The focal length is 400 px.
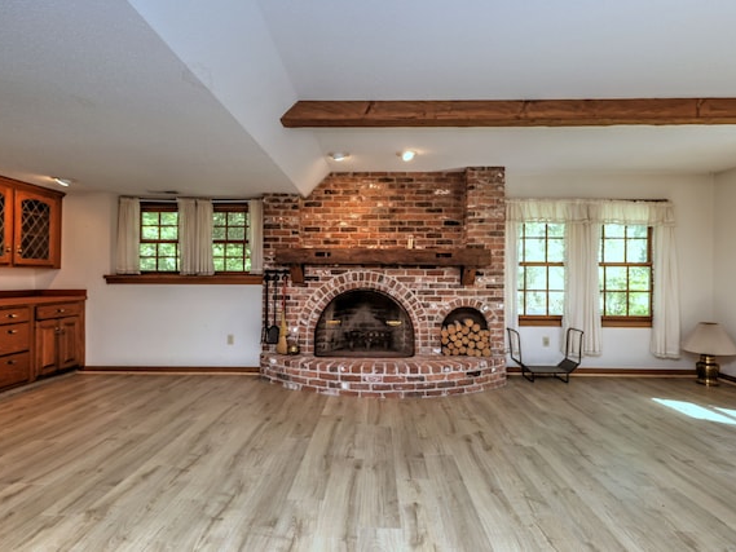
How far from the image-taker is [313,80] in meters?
2.64

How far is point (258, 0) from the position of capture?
188 cm

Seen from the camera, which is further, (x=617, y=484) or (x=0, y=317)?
(x=0, y=317)

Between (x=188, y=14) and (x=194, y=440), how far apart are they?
2.62 metres

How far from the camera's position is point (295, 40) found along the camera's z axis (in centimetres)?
219

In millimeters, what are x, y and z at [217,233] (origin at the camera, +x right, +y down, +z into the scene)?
(-1871, -535, 5035)

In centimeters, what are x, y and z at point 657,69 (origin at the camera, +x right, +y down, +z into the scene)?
(178, -128, 243)

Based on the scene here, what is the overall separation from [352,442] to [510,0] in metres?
2.77

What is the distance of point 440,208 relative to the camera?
4731 mm

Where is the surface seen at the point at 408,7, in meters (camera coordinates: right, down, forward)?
(0.19, -1.28, 1.90)

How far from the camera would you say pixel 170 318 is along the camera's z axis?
16.2 feet

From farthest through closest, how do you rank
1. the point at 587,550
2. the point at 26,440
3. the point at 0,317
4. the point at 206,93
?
the point at 0,317 → the point at 26,440 → the point at 206,93 → the point at 587,550

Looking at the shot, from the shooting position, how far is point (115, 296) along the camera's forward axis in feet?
16.2

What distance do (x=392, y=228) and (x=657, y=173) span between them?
10.8 feet

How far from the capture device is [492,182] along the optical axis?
4.50 metres

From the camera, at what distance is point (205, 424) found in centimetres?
320

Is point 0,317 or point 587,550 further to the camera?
point 0,317

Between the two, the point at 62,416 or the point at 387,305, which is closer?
the point at 62,416

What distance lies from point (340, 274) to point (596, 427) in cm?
286

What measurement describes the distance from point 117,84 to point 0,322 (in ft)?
10.5

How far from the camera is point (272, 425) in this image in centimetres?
317

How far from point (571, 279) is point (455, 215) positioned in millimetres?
1613

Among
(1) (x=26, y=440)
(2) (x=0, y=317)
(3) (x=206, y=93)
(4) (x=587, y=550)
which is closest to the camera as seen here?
(4) (x=587, y=550)
